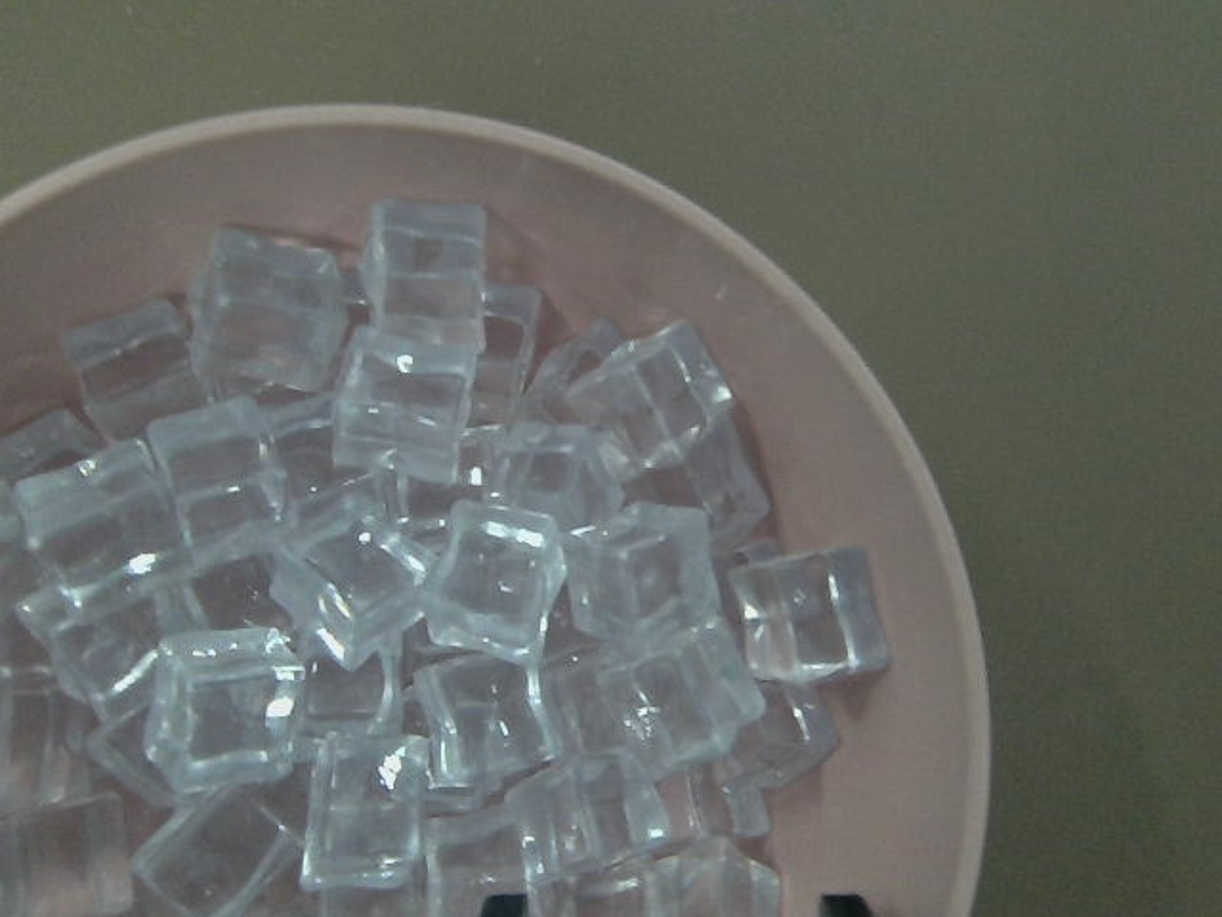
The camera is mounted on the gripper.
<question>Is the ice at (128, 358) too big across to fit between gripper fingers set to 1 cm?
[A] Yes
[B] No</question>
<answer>A</answer>
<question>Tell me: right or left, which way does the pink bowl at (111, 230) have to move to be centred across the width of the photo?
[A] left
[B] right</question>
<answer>B</answer>
